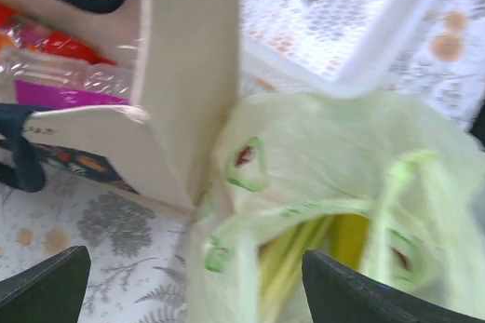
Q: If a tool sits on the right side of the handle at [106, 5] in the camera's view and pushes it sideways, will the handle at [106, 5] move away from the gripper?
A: yes
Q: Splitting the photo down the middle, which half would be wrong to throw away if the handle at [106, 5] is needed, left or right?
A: left
